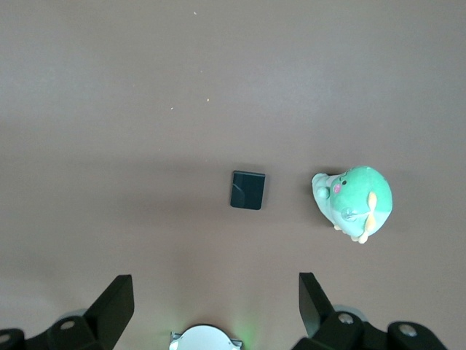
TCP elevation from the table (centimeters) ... 48.6
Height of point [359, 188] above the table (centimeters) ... 16.8
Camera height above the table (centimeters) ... 63.4
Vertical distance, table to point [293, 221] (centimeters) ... 0.0
